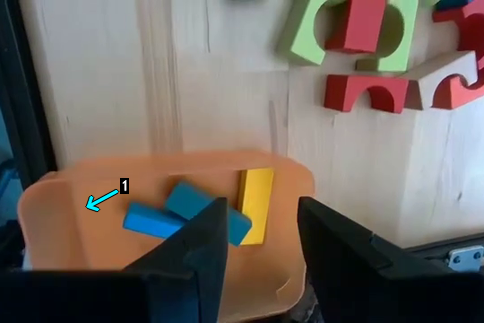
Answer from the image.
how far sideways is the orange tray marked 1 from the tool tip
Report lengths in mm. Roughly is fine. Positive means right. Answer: -135
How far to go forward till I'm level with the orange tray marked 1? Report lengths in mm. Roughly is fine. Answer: 114
